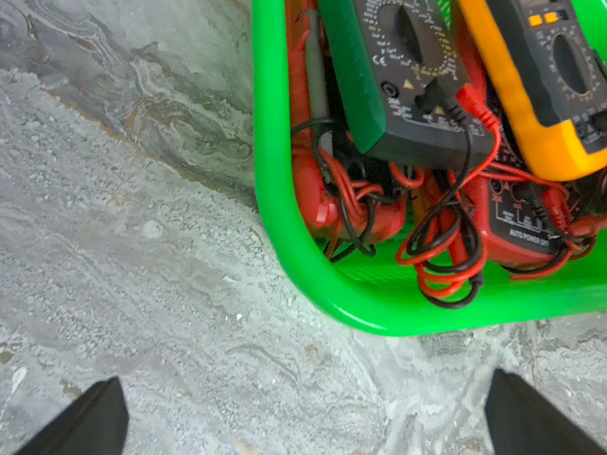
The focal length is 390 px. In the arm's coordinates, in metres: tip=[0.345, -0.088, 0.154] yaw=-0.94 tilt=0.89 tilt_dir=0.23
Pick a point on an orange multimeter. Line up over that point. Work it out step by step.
Orange multimeter: at (548, 74)
Spot straight below the gripper: (195, 348)
Offset right in the image ≈ 0.155 m
Offset up in the image ≈ 0.134 m
Image right, in the arm's axes = (cos(yaw), sin(yaw)) = (cos(-0.94), sin(-0.94)) = (0.590, -0.808)
Image up, in the arm's axes = (-sin(yaw), cos(yaw)) = (0.808, 0.590)
Move = offset right × image right + offset up × image up = 0.155 × (0.590, -0.808) + 0.134 × (0.808, 0.590) = (0.200, -0.046) m
Goal = tip + move = (0.345, -0.088) + (0.200, -0.046) = (0.545, -0.134) m
Length of the move = √(0.200² + (-0.046)²) = 0.205 m
Lined up before moving (within 0.02 m)? 0.205 ≥ 0.02, so no
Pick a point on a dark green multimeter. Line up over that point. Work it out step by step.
Dark green multimeter: at (390, 41)
Spot straight below the gripper: (195, 348)
Offset right in the image ≈ 0.068 m
Offset up in the image ≈ 0.144 m
Image right, in the arm's axes = (cos(yaw), sin(yaw)) = (cos(-0.94), sin(-0.94)) = (0.590, -0.808)
Image up, in the arm's axes = (-sin(yaw), cos(yaw)) = (0.808, 0.590)
Move = offset right × image right + offset up × image up = 0.068 × (0.590, -0.808) + 0.144 × (0.808, 0.590) = (0.156, 0.030) m
Goal = tip + move = (0.345, -0.088) + (0.156, 0.030) = (0.501, -0.058) m
Length of the move = √(0.156² + 0.030²) = 0.159 m
Lined up before moving (within 0.02 m)? 0.159 ≥ 0.02, so no
